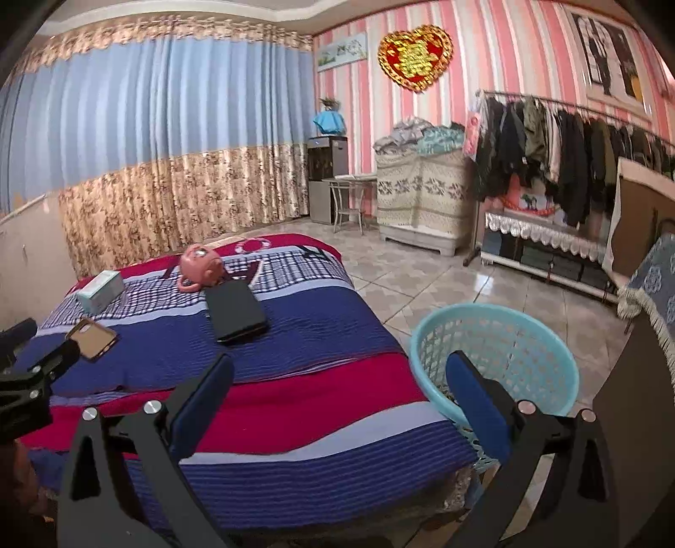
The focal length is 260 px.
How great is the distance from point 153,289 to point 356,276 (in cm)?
133.4

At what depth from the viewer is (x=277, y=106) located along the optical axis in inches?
96.02

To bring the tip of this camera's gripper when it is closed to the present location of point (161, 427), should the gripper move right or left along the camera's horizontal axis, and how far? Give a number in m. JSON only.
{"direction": "left", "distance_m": 0.057}

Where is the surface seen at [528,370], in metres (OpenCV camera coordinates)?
(0.316, 0.156, 0.325)

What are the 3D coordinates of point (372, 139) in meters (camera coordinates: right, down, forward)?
(0.369, -1.487, 2.514)

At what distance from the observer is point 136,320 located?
0.355m

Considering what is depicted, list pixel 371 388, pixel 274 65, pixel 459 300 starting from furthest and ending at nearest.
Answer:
pixel 274 65
pixel 459 300
pixel 371 388

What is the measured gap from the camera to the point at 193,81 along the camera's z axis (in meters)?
1.691

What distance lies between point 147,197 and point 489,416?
264.3 centimetres

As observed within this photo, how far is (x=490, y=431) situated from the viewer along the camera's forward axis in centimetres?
6.6

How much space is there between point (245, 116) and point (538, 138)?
8.764ft

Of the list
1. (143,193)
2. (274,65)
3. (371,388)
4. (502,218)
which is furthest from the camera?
(274,65)

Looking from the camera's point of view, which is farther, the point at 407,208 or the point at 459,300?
the point at 407,208

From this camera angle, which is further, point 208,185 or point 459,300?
point 208,185

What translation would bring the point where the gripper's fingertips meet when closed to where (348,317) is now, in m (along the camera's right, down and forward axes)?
(0.013, 0.021, 0.239)

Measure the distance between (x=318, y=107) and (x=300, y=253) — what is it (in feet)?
9.961

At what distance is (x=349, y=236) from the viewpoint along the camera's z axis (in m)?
2.490

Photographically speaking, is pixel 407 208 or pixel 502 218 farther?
pixel 407 208

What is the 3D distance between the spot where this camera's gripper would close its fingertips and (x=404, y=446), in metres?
0.138

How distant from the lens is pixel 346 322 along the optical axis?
35.8cm

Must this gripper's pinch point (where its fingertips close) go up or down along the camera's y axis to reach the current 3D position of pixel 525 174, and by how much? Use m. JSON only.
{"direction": "up", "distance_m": 0.746}

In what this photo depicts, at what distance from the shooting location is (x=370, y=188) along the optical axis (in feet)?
8.416

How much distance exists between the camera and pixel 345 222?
2916mm

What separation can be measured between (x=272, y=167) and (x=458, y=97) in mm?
2099

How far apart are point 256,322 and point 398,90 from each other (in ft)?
8.898

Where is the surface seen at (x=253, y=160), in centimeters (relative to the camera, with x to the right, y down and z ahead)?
(-92.4, -126.8, 253.1)

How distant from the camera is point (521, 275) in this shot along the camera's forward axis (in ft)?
5.315
